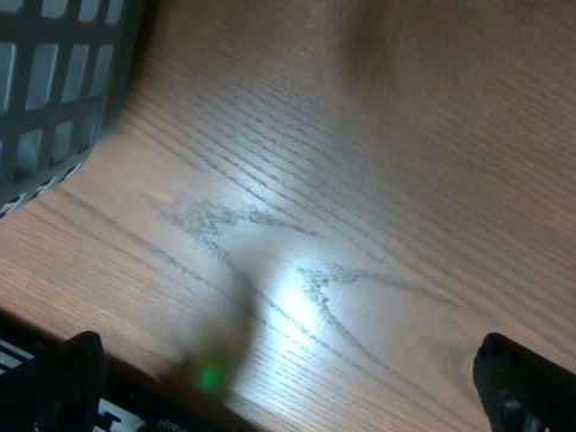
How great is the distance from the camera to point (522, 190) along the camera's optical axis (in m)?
0.23

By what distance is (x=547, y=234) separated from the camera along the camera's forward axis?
0.775 ft

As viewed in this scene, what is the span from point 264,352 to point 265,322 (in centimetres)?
2.8

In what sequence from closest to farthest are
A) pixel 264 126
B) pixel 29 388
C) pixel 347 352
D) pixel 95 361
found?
pixel 29 388 < pixel 95 361 < pixel 264 126 < pixel 347 352

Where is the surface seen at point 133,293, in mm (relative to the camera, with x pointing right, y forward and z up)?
(-121, 304, -61)

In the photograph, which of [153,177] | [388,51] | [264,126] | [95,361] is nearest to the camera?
[95,361]

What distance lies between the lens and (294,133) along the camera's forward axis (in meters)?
0.24

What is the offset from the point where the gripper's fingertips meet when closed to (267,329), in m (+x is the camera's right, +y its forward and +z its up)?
(-0.015, 0.200, -0.052)

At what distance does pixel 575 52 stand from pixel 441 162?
85 mm

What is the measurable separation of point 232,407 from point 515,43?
0.33 meters

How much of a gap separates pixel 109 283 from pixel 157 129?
0.437ft

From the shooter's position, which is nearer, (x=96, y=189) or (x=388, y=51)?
(x=388, y=51)

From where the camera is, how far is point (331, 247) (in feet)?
0.86

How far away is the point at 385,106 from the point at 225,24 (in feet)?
0.34

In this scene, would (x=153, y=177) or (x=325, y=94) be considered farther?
(x=153, y=177)

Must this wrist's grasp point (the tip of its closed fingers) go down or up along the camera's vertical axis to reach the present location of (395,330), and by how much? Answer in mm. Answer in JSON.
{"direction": "down", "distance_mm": 48}

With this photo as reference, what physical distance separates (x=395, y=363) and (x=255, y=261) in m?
0.13

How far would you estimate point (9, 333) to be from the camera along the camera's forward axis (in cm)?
32.8

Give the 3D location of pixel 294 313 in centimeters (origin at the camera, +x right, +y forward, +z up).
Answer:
(0.5, 28.6, -7.2)

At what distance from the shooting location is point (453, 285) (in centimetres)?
25.8

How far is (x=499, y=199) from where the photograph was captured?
23.4 cm

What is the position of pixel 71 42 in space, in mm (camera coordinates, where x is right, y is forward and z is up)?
(-89, 158, 71)

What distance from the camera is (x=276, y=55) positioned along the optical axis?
0.743 ft

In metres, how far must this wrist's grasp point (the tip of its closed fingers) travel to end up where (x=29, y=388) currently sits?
0.05

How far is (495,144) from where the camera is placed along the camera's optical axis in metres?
0.22

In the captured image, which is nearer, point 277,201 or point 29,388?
point 29,388

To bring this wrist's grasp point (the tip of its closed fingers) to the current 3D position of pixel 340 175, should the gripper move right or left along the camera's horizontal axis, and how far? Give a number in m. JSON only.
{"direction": "right", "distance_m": 0.034}
